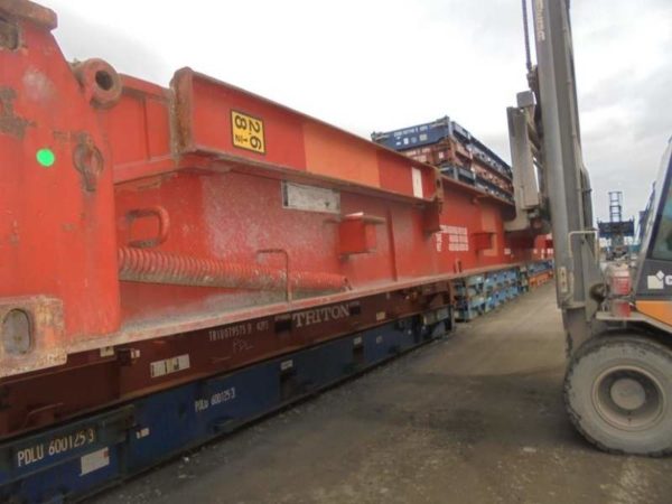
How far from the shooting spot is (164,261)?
2.81 m

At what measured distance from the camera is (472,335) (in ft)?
32.3

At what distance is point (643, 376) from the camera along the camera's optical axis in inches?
156

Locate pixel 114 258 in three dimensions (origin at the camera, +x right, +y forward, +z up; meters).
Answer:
(-0.95, 2.37, -0.03)

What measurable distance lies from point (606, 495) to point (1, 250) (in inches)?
138

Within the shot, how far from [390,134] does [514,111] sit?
7796mm

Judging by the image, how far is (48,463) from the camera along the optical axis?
3279 millimetres

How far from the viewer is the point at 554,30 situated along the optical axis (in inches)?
186

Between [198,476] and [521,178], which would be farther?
[521,178]

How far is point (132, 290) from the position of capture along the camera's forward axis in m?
2.86

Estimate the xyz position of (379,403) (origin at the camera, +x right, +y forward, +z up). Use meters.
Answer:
(0.45, 5.74, -1.58)

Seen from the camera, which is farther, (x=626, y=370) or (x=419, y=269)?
(x=419, y=269)

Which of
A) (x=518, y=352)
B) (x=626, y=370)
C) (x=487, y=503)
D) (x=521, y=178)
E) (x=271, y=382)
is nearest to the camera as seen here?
(x=487, y=503)

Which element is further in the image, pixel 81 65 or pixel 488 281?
pixel 488 281

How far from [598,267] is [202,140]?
335 centimetres

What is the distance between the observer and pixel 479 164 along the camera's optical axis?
14422mm

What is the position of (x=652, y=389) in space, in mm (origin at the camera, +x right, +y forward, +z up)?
(2270, 3965, -984)

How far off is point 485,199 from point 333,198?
663cm

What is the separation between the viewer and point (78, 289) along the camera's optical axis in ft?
7.20

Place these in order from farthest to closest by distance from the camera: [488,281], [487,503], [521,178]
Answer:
[488,281]
[521,178]
[487,503]

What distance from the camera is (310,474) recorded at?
399 cm

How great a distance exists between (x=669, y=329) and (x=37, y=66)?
13.8ft

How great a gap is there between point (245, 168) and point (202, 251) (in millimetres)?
658
